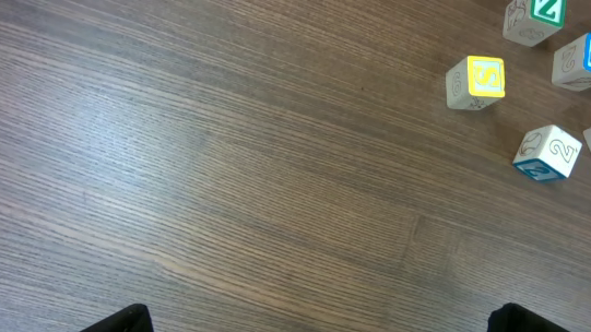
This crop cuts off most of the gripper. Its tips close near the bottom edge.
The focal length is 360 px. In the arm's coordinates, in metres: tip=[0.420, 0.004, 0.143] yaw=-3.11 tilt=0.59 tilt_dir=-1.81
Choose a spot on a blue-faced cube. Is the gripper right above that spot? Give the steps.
Blue-faced cube: pixel (584, 64)
Going straight down, the gripper lands at: (286, 269)
Gap right in the picture ≈ 0.223 m
Gap up in the picture ≈ 0.157 m
Picture right, in the arm's axes = (cos(yaw), sin(yaw)) = (cos(-3.11), sin(-3.11)) = (-1.000, -0.032)
Picture up, in the arm's axes = (-sin(yaw), cos(yaw)) = (0.032, -1.000)
Move = gap right × picture right + gap up × picture up = 0.223 × (-1.000, -0.032) + 0.157 × (0.032, -1.000) = (-0.218, -0.164) m
New position = tip + move = (0.420, 0.004) + (-0.218, -0.164) = (0.202, -0.160) m
Distance to move = √((-0.218)² + (-0.164)²) = 0.273 m
Lined up (within 0.02 m)? 0.273 ≥ 0.02, so no
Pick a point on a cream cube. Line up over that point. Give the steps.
Cream cube: pixel (548, 151)
Going straight down, the gripper lands at: (286, 269)
Gap right in the picture ≈ 0.188 m
Gap up in the picture ≈ 0.087 m
Picture right, in the arm's axes = (cos(yaw), sin(yaw)) = (cos(-3.11), sin(-3.11)) = (-1.000, -0.032)
Picture up, in the arm's axes = (-sin(yaw), cos(yaw)) = (0.032, -1.000)
Move = gap right × picture right + gap up × picture up = 0.188 × (-1.000, -0.032) + 0.087 × (0.032, -1.000) = (-0.185, -0.093) m
New position = tip + move = (0.420, 0.004) + (-0.185, -0.093) = (0.235, -0.089) m
Distance to move = √((-0.185)² + (-0.093)²) = 0.207 m
Lined up to begin with (within 0.02 m)? 0.207 ≥ 0.02, so no
